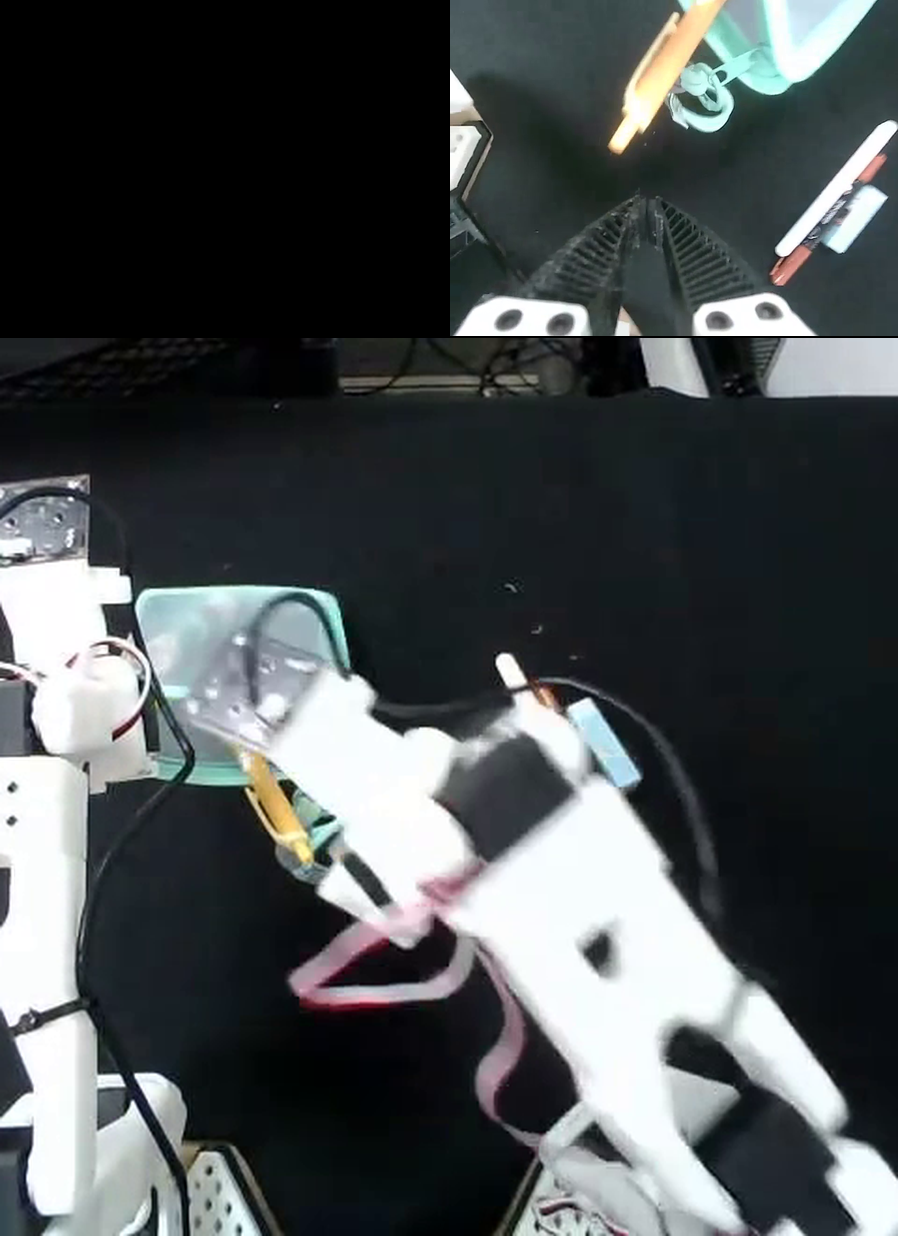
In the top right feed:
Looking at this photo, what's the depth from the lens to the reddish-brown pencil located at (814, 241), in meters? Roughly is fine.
0.28 meters
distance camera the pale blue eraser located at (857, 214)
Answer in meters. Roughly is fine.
0.27 meters
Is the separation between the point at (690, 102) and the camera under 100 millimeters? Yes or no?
no
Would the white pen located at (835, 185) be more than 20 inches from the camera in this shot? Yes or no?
no
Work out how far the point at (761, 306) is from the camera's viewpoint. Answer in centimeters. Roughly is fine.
8 centimeters
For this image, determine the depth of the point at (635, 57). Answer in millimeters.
242 millimeters
